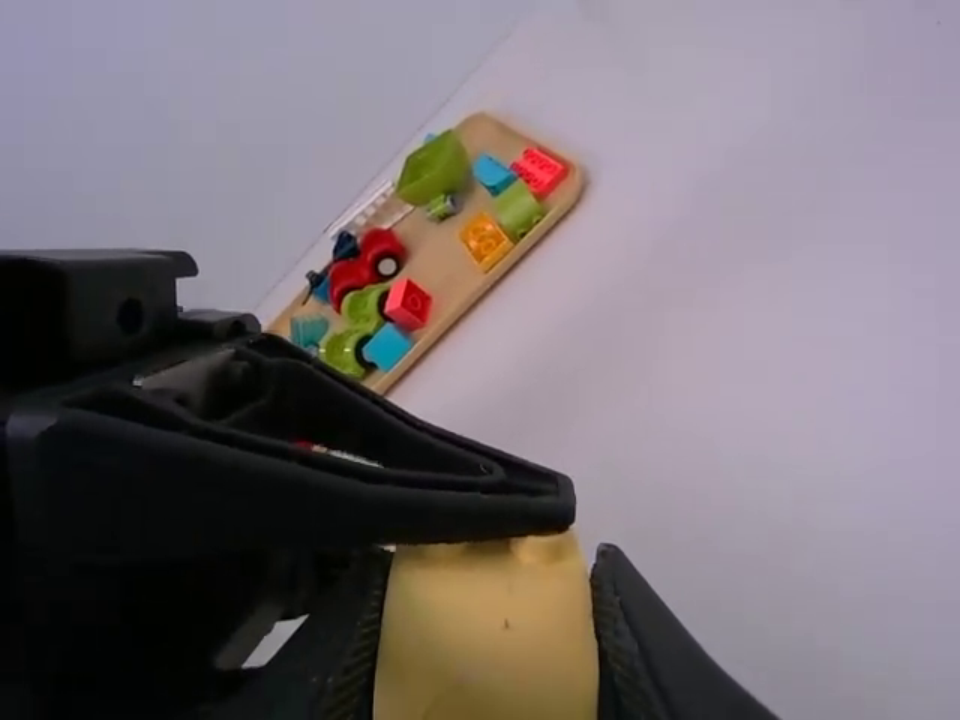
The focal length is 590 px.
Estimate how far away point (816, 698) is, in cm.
21.3
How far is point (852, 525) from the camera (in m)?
0.233
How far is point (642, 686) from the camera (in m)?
0.063
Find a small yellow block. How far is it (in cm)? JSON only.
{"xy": [485, 240], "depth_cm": 47.5}
